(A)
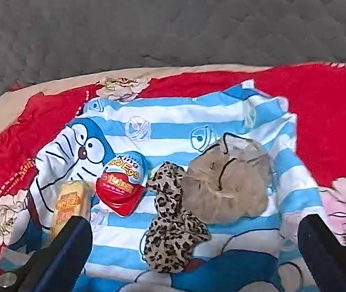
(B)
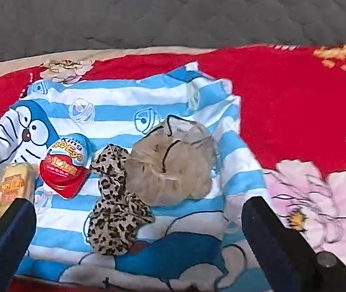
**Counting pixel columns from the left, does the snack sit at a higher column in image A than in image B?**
yes

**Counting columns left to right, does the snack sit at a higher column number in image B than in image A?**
no

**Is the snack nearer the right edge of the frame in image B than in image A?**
no

